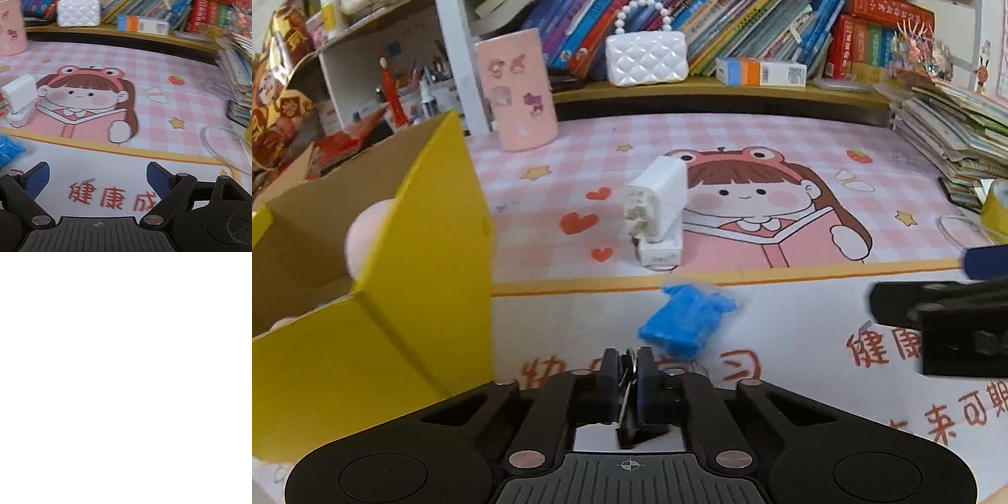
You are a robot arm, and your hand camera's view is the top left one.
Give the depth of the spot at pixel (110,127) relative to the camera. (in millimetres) 282 mm.
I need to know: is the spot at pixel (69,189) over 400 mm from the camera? No.
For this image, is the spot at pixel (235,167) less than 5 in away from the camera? No.
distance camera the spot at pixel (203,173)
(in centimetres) That's 24.1 cm.
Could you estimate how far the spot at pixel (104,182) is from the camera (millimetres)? It's roughly 218 mm from the lens.
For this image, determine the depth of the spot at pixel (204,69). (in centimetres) The camera is 46.6 cm from the spot at pixel (204,69).
